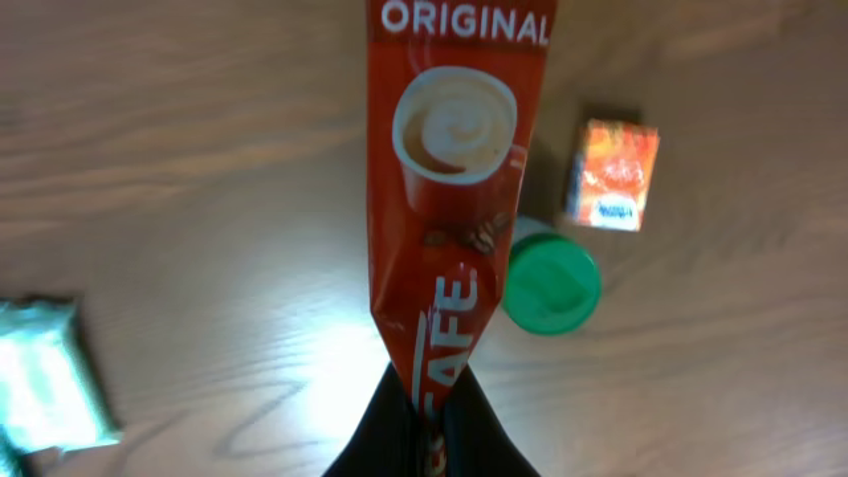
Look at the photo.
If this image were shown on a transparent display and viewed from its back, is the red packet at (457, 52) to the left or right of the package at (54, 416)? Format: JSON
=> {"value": "left"}
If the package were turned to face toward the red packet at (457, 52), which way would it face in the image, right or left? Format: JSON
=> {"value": "right"}
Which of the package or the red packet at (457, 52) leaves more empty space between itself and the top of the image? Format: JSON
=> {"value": "the package"}
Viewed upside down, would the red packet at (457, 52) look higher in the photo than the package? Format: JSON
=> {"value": "no"}
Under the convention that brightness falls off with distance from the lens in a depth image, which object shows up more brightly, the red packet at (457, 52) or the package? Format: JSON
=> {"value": "the red packet"}
